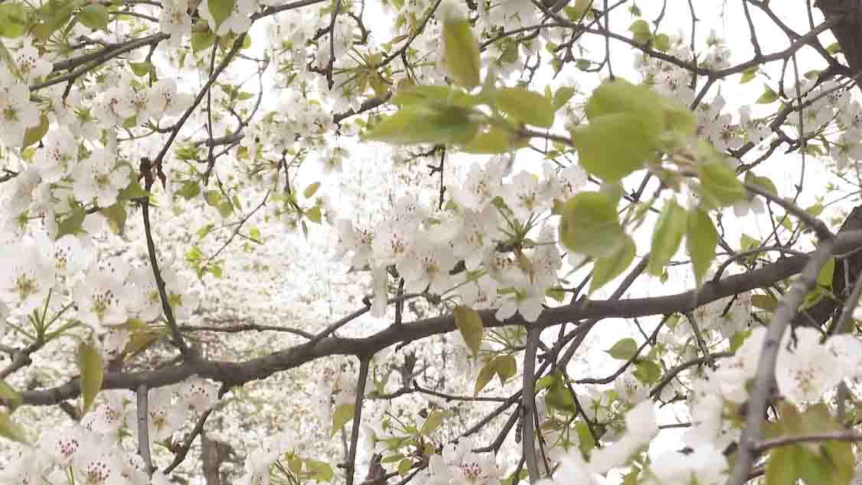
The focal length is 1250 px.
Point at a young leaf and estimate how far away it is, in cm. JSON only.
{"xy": [426, 126], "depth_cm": 45.8}
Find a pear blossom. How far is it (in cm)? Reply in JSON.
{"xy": [102, 299], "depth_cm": 60.2}
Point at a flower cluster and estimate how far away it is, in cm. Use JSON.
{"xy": [471, 240], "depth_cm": 59.1}
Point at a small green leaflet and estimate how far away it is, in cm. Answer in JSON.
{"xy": [666, 237], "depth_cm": 44.6}
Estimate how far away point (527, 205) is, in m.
0.59
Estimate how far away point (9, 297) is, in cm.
58.8
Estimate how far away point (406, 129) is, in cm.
45.8
